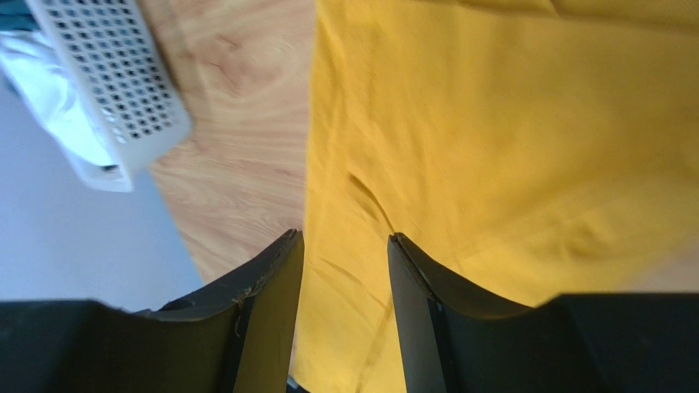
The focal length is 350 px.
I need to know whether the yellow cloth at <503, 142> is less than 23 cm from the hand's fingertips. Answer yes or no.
yes
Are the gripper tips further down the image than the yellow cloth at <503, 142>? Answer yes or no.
yes
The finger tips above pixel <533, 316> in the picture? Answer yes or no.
yes
